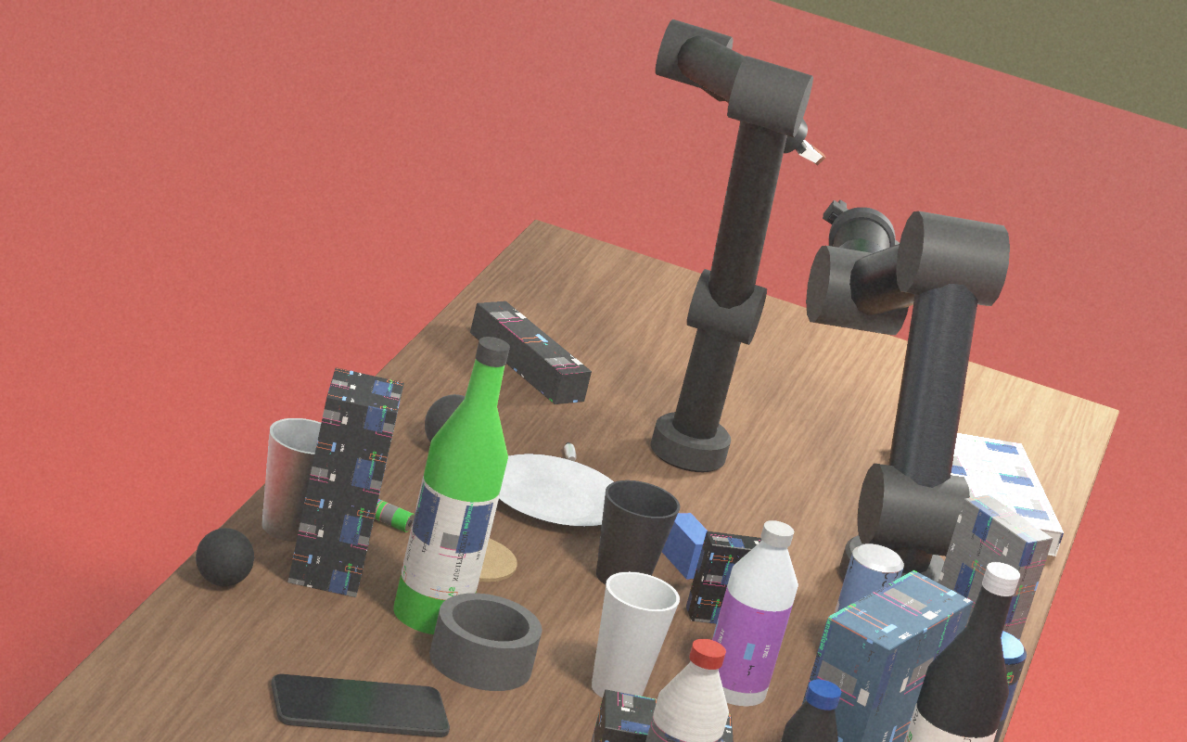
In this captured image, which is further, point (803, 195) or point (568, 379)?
point (803, 195)

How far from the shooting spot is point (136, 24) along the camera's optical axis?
6.394 meters

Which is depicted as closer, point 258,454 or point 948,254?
point 948,254

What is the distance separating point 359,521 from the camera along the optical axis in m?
2.905

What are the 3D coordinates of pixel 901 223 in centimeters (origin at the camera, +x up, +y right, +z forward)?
(31.6, 65.9, 635.3)

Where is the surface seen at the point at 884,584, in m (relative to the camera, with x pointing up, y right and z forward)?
(-0.213, 0.290, 2.966)

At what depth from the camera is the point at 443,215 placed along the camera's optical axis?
580.4cm

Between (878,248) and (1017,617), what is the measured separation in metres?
0.541

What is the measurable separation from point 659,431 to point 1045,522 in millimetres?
452

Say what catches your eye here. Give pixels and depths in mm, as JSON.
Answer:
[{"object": "box", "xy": [345, 481], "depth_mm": 2888}, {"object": "plate", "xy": [555, 490], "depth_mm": 3242}]

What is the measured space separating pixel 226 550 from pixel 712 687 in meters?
0.540

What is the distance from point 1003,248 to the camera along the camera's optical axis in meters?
3.157

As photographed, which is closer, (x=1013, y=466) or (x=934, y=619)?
(x=934, y=619)

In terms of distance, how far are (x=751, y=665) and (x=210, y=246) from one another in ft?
8.878

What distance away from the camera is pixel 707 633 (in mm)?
3035

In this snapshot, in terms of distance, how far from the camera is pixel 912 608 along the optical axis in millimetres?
2761

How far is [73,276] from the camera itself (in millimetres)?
5164

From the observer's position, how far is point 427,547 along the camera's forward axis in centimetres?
287.6
